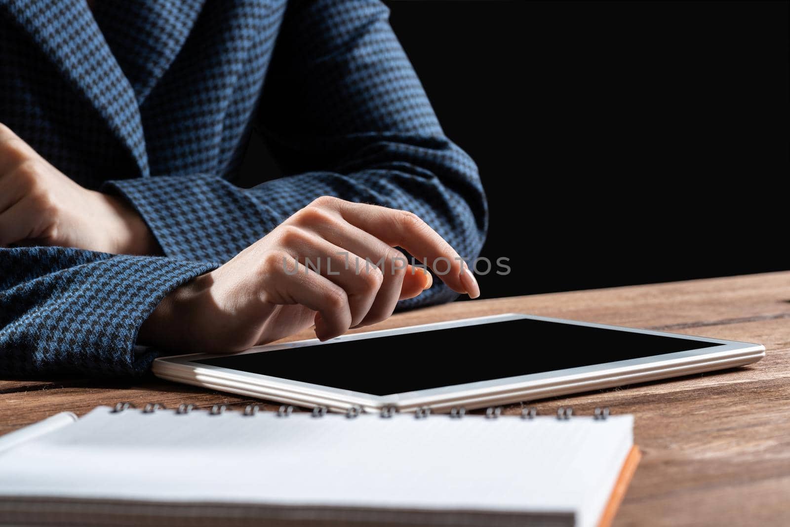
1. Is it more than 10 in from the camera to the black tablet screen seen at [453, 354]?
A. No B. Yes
B. Yes
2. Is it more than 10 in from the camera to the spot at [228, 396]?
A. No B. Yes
B. Yes
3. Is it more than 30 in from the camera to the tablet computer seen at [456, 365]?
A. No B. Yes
A. No
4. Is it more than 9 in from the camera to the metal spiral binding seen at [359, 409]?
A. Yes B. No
A. Yes
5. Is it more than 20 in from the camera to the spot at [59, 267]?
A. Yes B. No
A. Yes
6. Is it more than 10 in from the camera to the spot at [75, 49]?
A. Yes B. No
A. Yes
